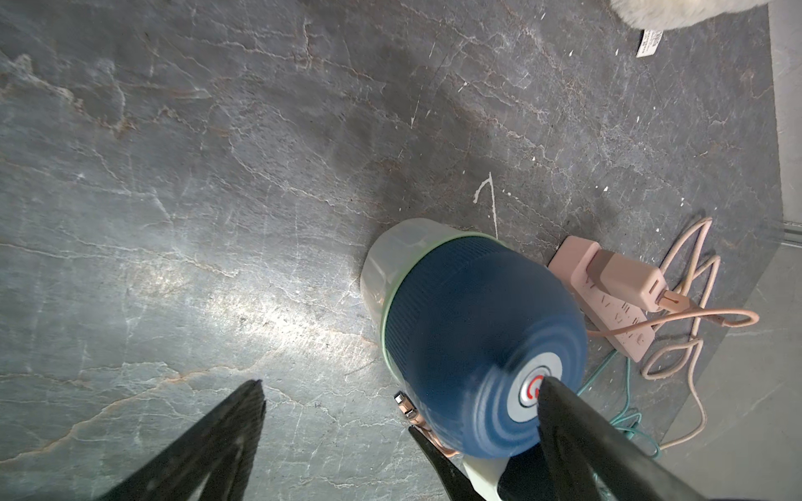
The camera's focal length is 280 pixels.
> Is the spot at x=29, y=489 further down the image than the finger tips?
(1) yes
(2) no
1
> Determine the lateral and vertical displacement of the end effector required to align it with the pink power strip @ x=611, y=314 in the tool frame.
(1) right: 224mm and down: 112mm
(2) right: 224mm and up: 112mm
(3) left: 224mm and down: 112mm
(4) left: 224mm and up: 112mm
1
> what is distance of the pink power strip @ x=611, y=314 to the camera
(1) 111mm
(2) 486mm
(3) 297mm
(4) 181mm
3
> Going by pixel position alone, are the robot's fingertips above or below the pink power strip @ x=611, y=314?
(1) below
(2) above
1
